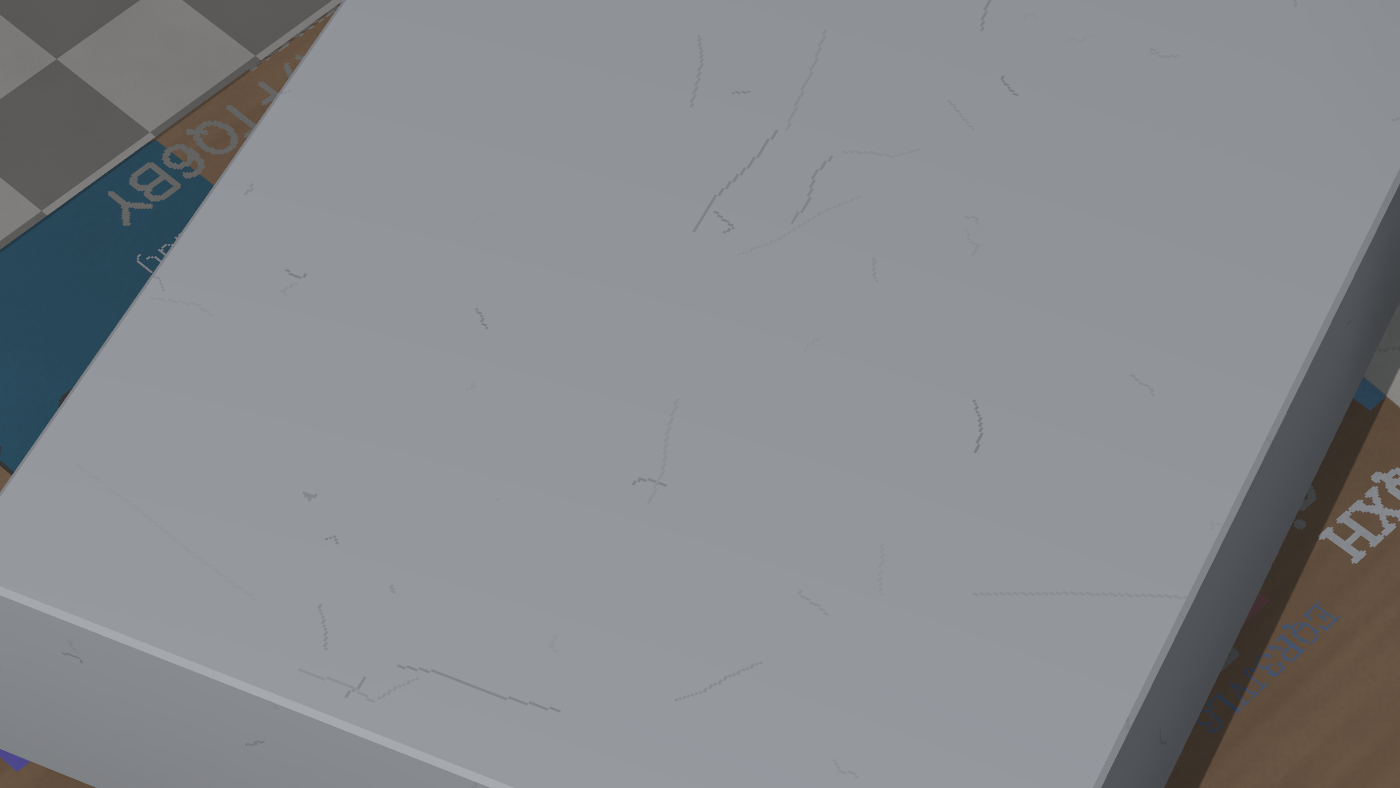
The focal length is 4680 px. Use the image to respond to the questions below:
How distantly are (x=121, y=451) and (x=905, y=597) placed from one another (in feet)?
0.348

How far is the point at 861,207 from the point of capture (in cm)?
64.5

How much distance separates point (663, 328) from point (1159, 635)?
0.082 m

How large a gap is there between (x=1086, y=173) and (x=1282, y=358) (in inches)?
1.62

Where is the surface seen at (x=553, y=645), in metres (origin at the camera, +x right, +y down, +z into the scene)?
(-0.019, 0.032, 0.600)

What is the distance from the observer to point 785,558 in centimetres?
60.8

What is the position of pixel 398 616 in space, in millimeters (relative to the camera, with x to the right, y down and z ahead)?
(-39, 29, 603)

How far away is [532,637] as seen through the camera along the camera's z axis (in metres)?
0.601

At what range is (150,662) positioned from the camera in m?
0.603

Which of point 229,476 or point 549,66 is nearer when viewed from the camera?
point 229,476

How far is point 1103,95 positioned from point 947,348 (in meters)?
0.051

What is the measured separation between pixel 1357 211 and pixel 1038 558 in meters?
0.075

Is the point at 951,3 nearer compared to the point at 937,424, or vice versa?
the point at 937,424

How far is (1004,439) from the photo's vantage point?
2.033 feet

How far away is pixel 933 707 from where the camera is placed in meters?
0.594

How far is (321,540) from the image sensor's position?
61.1cm

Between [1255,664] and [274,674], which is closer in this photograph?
[274,674]

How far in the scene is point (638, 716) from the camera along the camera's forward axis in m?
0.593

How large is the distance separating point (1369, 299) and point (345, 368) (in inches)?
5.70

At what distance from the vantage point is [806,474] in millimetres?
617

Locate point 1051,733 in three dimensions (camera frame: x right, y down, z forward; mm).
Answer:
(44, 43, 591)
